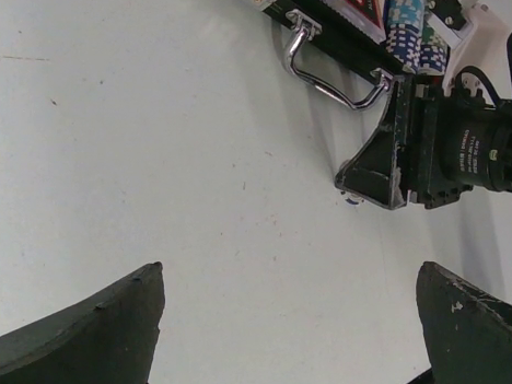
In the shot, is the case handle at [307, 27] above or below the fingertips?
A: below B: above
B
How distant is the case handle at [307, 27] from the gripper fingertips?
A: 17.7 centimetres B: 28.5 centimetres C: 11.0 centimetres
B
